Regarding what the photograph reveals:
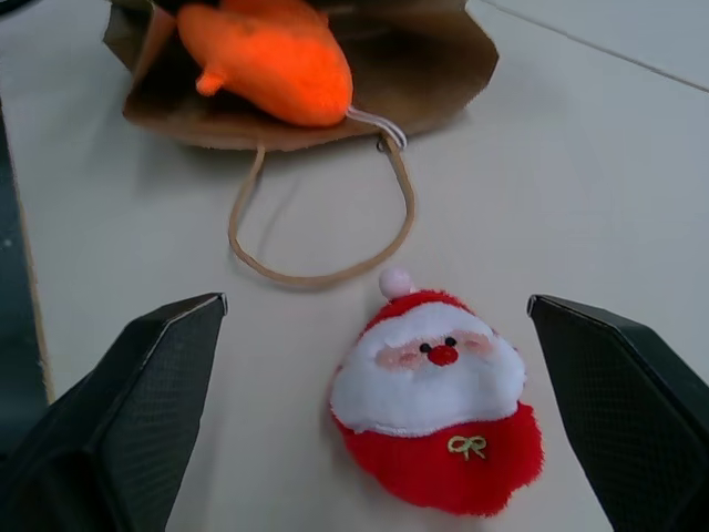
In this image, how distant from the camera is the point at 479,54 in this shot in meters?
0.24

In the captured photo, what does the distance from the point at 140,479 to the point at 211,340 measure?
0.113 ft

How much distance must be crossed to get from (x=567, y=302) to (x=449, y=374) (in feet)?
0.13

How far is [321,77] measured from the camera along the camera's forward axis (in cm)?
21.7

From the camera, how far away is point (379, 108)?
0.24 metres

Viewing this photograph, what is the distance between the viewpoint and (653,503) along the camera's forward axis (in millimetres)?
62

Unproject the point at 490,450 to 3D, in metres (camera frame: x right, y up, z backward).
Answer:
(0.038, -0.050, -0.116)

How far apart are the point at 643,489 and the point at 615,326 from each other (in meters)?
0.03

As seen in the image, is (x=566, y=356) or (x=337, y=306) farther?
(x=337, y=306)

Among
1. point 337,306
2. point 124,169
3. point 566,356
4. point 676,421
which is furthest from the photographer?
point 124,169

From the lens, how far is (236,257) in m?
0.20

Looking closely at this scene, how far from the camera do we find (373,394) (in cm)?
12.4

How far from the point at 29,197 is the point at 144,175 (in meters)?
0.07

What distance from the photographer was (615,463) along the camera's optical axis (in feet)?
0.23

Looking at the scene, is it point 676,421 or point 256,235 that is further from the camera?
point 256,235

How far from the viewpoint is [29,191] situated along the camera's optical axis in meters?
0.24

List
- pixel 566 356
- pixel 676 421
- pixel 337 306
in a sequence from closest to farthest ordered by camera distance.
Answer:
pixel 676 421
pixel 566 356
pixel 337 306

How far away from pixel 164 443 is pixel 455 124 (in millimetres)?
228

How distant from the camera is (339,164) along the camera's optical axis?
23.0 cm

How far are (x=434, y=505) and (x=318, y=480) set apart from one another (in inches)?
1.47

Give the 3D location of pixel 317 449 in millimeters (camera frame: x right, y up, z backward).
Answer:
(-10, -59, -140)

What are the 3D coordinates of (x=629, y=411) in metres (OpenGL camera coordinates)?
(0.043, -0.023, -0.066)
